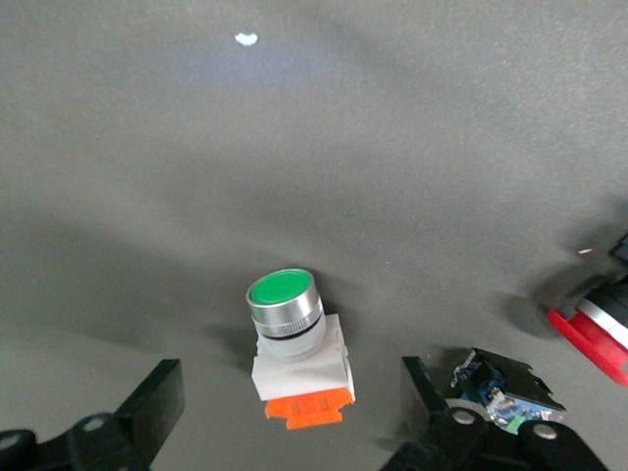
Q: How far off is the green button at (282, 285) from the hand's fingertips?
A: 4.8 cm
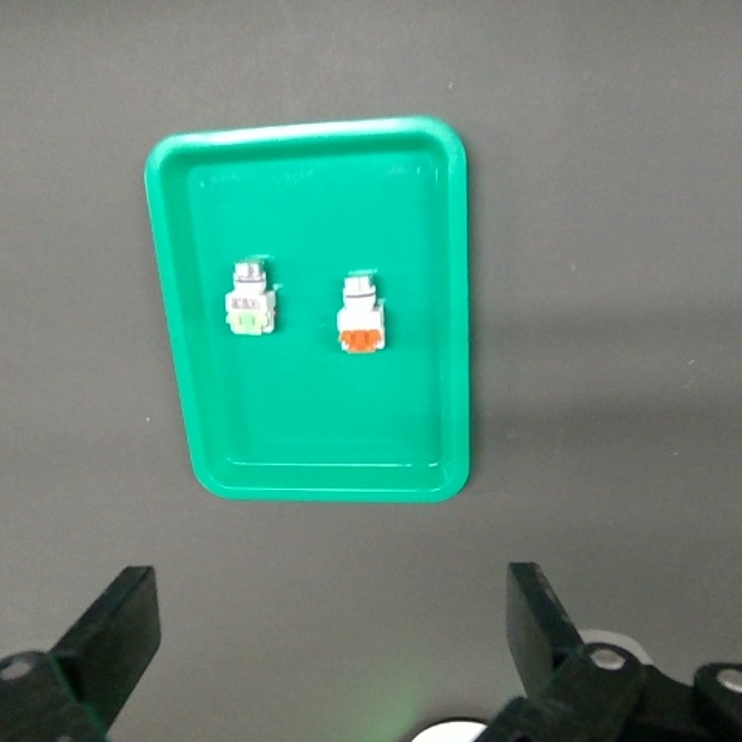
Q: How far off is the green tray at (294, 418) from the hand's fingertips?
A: 42.0 cm
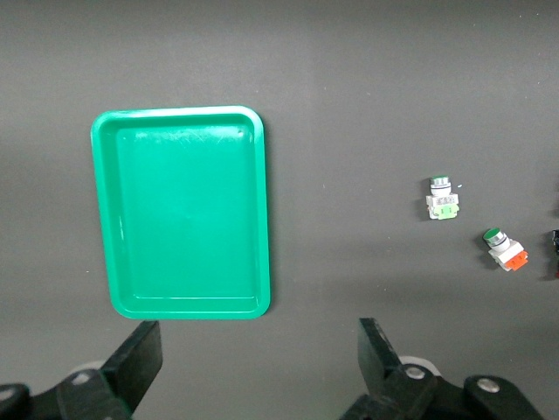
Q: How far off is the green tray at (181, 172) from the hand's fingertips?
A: 42.4 cm
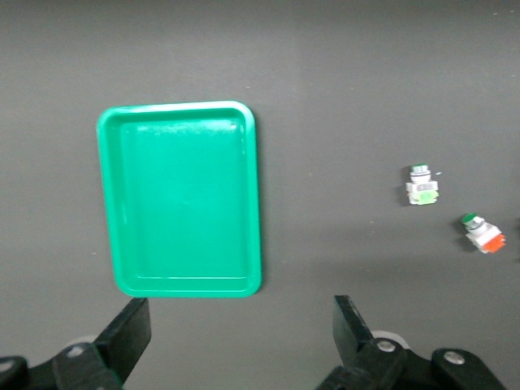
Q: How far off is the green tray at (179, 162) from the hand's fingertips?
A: 42.3 cm
